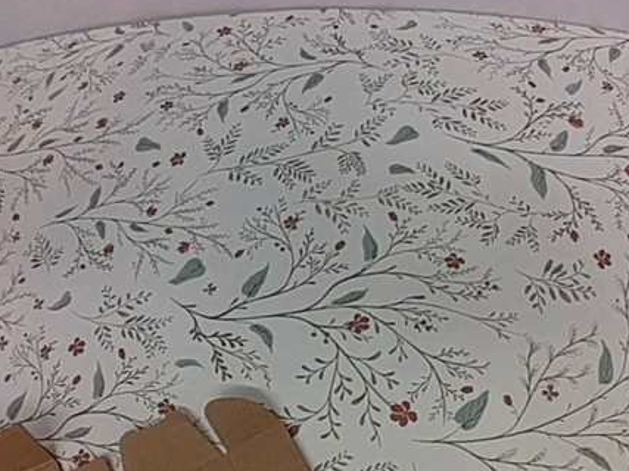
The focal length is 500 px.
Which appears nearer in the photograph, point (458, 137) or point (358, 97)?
point (458, 137)

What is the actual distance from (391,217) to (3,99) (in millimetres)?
557

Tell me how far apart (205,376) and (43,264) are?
213 millimetres

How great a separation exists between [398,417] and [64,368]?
0.283m

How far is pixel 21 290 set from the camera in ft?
1.433

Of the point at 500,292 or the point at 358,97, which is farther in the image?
the point at 358,97

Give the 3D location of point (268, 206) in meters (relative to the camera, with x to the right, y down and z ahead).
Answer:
(-0.040, -0.025, 0.435)

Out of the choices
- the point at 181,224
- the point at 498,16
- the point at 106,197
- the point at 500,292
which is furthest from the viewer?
the point at 498,16

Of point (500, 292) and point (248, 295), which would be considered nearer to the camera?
point (500, 292)

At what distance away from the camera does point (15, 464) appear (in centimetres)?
33.4

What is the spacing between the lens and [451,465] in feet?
1.024

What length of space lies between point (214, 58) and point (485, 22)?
0.312 metres

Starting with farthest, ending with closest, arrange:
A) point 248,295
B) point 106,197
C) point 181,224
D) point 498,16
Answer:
point 498,16
point 106,197
point 181,224
point 248,295

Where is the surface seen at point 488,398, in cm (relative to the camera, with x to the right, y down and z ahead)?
(12.3, 11.6, 33.1)

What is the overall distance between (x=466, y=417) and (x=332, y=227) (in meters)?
0.186

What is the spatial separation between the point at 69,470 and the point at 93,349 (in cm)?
10.4

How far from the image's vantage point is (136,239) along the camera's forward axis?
1.450 feet

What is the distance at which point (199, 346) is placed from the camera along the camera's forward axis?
0.383m

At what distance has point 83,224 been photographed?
461mm

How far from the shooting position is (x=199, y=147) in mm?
482

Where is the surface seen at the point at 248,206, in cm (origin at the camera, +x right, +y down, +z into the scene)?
(-5.8, -2.5, 43.9)

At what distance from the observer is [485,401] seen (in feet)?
1.082

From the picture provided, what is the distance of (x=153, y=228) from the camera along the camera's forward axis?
17.49 inches
